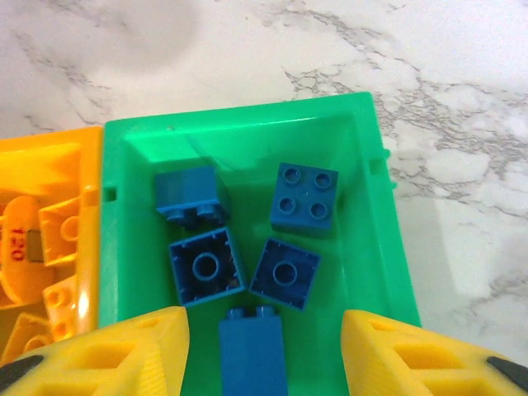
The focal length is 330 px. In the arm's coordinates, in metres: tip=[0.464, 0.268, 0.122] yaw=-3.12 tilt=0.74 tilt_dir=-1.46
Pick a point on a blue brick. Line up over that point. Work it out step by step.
Blue brick: at (252, 354)
Going straight down, the gripper lands at: (278, 315)
Offset right in the picture ≈ -0.012 m
Offset up in the picture ≈ -0.018 m
Picture right, in the arm's axes = (cos(yaw), sin(yaw)) = (cos(-3.12), sin(-3.12)) = (-1.000, -0.022)
Picture up, in the arm's axes = (-sin(yaw), cos(yaw)) = (0.022, -1.000)
Move = offset right × picture right + offset up × picture up = -0.012 × (-1.000, -0.022) + (-0.018) × (0.022, -1.000) = (0.012, 0.018) m
Goal = tip + move = (0.464, 0.268) + (0.012, 0.018) = (0.476, 0.286) m
Length of the move = √(0.012² + 0.018²) = 0.022 m
Lined up already (within 0.02 m)? 0.022 ≥ 0.02, so no
